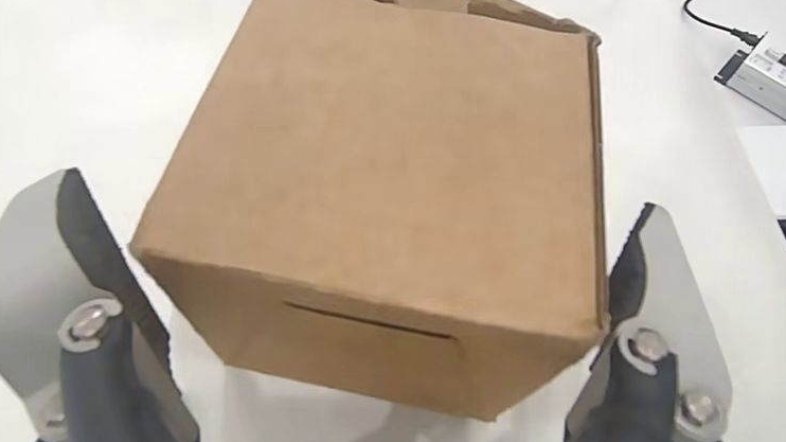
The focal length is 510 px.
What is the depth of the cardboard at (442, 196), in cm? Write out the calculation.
Real span ≈ 8.5 cm
Edge pixels: (181, 138), (603, 232)
Span in the image = sqrt((603 - 181)^2 + (232 - 138)^2) = 432 px
Distance = focal length * real span / span in the image = 510 * 8.5 / 432 = 10.0 cm
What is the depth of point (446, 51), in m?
0.12
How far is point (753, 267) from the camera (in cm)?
18.1
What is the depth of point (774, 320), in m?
0.17
